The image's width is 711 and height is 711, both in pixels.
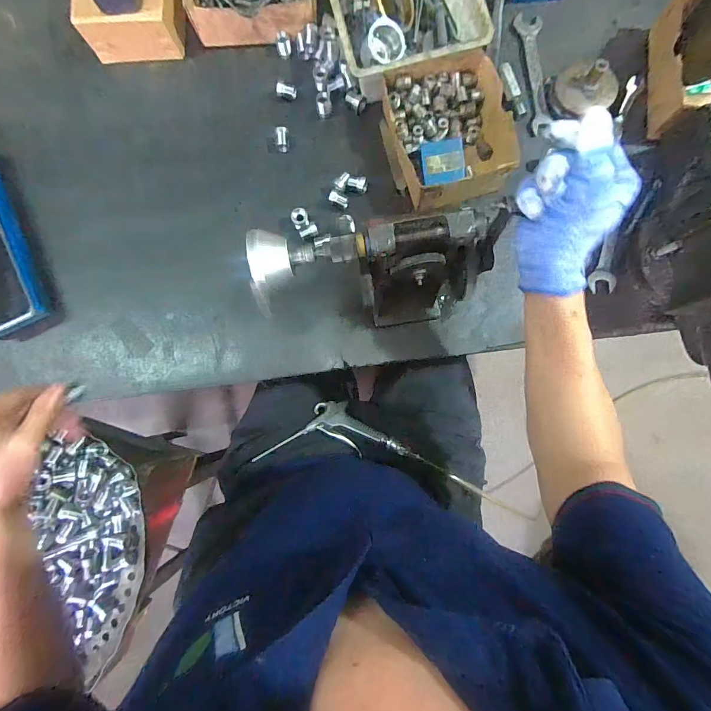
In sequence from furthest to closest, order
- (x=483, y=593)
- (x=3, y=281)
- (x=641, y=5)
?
(x=641, y=5) > (x=3, y=281) > (x=483, y=593)

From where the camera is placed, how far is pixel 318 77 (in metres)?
0.511

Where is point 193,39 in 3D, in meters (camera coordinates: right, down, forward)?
(-0.227, -0.439, 0.529)

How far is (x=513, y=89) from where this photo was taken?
0.496m

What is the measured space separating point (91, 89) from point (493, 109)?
54.2 centimetres

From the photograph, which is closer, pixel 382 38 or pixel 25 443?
pixel 25 443

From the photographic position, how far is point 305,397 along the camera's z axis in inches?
23.85

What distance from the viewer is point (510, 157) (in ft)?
1.570

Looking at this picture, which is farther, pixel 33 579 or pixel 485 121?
pixel 485 121

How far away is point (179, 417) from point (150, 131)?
28.24 inches

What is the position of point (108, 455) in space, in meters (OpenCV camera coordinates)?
(-0.332, 0.135, 0.496)

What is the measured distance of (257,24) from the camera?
0.494m

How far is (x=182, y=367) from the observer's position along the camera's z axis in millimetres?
477

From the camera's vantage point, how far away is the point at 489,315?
47.6cm

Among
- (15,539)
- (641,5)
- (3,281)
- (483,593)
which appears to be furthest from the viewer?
(641,5)

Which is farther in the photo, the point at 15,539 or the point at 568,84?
the point at 568,84

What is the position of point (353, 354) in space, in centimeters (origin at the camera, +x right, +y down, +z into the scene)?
(-0.3, 0.0, 47.1)

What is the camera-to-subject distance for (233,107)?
53.0 centimetres

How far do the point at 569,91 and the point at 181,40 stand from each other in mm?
524

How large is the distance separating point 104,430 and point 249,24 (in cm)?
64.6

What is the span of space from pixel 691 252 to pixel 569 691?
0.477 m

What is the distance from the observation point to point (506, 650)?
0.163m

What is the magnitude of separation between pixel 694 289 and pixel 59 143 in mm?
822
